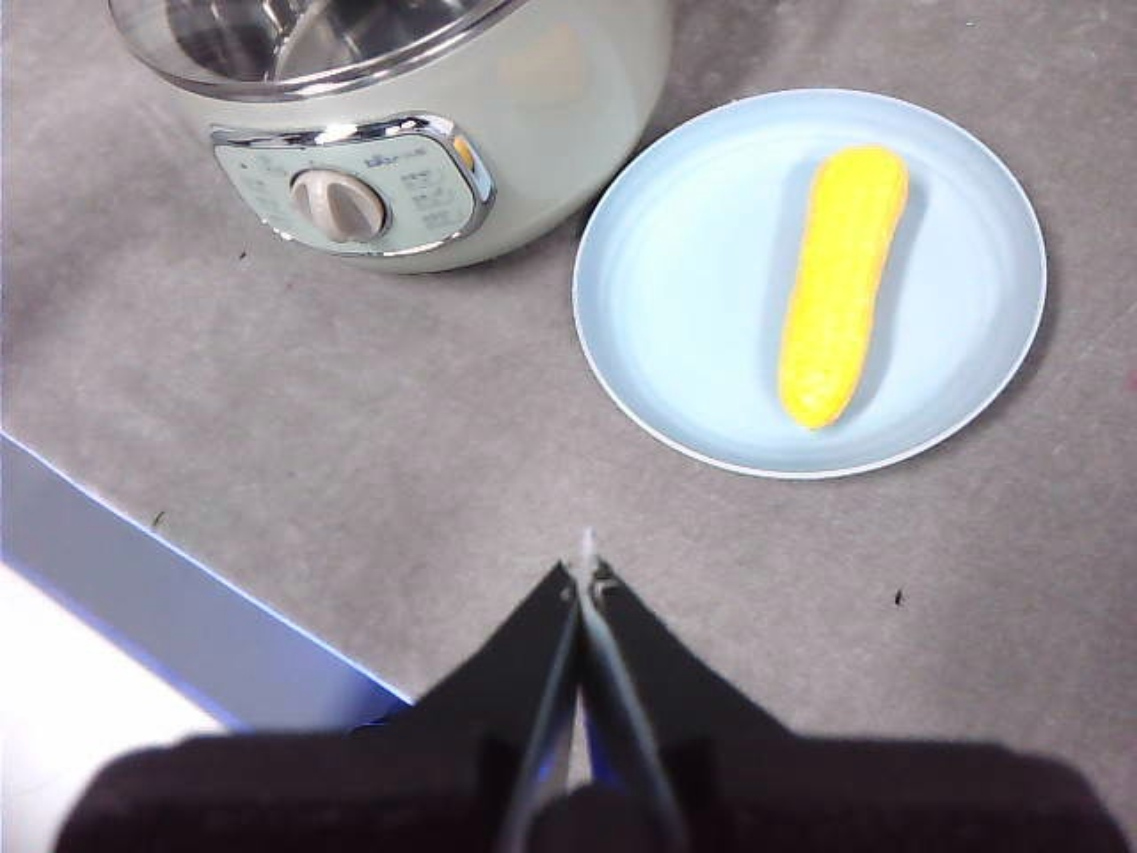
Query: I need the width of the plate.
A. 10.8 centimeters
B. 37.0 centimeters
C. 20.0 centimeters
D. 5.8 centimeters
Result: C
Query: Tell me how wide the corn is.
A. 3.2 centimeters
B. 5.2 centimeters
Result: A
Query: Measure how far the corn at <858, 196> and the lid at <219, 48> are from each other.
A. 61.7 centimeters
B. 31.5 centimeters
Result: B
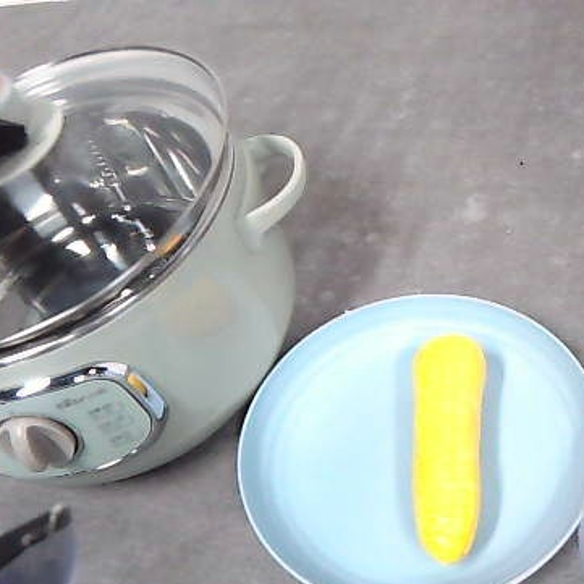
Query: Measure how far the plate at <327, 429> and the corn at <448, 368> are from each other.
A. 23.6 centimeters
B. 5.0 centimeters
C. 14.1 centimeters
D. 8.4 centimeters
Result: D
